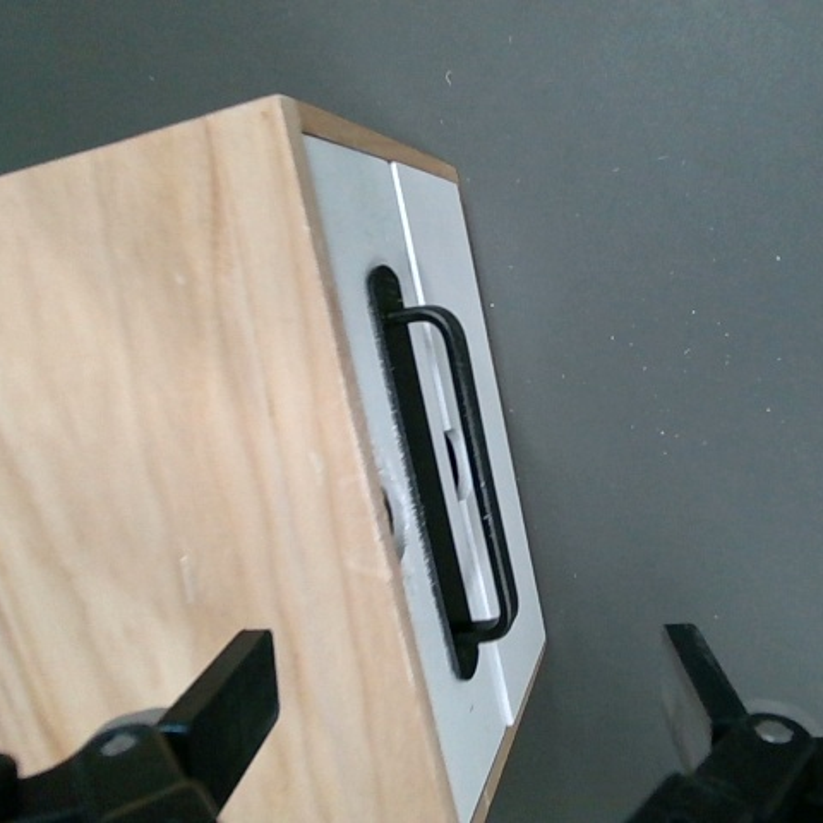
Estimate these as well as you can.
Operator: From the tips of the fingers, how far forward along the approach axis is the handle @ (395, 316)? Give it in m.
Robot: 0.143
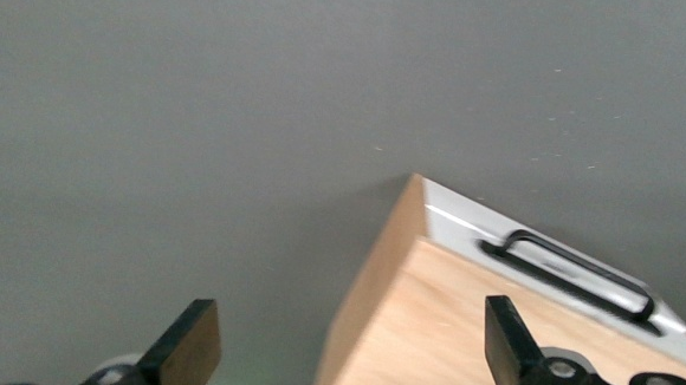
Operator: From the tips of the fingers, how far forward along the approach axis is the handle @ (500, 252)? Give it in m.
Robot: 0.271
